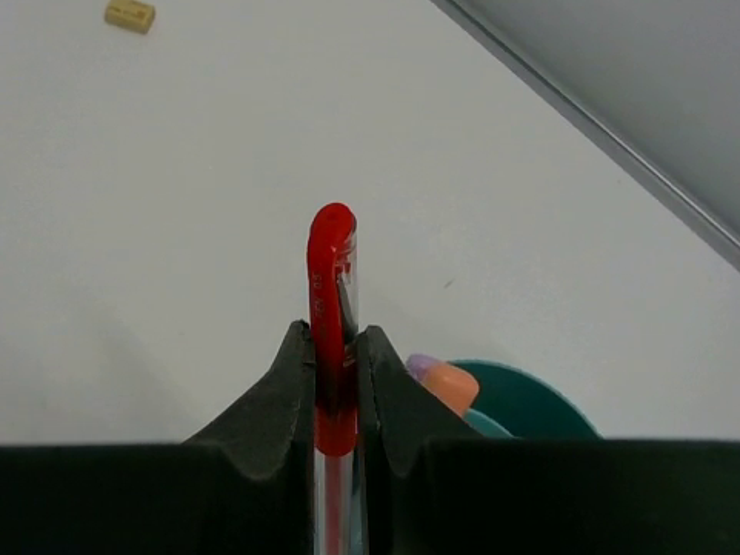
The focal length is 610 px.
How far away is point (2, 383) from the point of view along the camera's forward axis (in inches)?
13.16

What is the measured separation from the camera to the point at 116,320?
0.366 meters

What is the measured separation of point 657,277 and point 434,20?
0.302 m

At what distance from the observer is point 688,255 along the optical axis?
510 millimetres

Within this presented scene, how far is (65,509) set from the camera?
0.032 meters

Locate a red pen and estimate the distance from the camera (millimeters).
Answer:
(333,265), 118 millimeters

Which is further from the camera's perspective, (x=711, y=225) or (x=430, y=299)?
(x=711, y=225)

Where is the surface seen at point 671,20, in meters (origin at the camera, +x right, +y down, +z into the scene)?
(0.253, -0.216, 0.504)

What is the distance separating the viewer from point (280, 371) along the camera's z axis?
0.114 m

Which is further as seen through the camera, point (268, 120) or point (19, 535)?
point (268, 120)

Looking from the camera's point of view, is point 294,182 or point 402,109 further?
point 402,109

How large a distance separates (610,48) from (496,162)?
0.170 metres

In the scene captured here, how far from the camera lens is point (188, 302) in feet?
1.256

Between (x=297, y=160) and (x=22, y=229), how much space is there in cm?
19.2

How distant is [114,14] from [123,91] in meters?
0.070

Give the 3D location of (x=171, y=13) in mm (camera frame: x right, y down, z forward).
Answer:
(-163, -217, 482)

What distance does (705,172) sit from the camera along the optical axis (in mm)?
557

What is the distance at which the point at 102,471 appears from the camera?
0.034m
